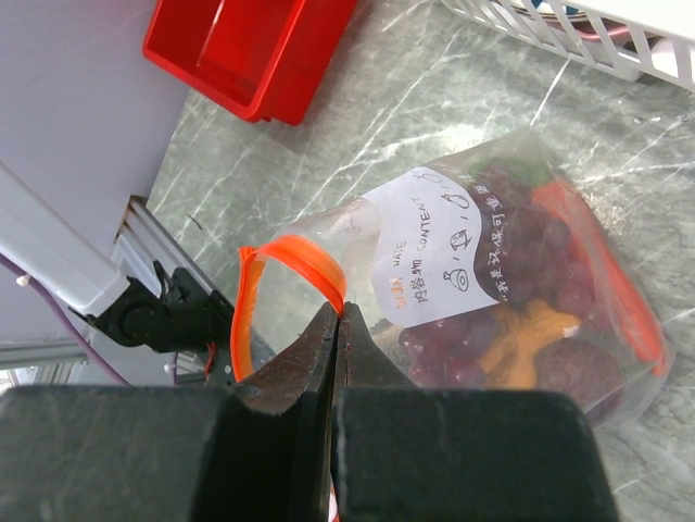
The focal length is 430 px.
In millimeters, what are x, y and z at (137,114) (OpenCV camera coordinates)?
(-338, -223, 653)

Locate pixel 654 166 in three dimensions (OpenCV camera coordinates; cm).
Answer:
(20.7, -6.4, 29.3)

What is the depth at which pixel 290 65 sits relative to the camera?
431 mm

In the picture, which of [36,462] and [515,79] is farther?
[515,79]

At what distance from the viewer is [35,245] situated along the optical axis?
385 mm

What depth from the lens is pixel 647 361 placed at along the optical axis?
270mm

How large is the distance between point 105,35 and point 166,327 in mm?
412

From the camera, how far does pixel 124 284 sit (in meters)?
0.450

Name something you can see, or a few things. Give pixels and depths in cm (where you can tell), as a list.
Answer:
- grapes (521,245)
- carrot (620,285): 28.4 cm
- orange zipper strip (310,259): 13.6 cm

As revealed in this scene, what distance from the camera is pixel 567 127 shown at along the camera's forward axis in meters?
0.328

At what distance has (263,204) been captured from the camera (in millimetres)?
527

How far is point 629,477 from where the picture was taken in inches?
11.29

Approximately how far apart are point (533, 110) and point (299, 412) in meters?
0.355

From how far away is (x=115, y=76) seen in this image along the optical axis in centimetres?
60.7

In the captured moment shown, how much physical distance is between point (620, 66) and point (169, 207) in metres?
0.597

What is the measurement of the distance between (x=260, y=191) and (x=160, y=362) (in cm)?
30.7

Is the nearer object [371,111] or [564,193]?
[564,193]

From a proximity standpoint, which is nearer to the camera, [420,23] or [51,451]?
[51,451]
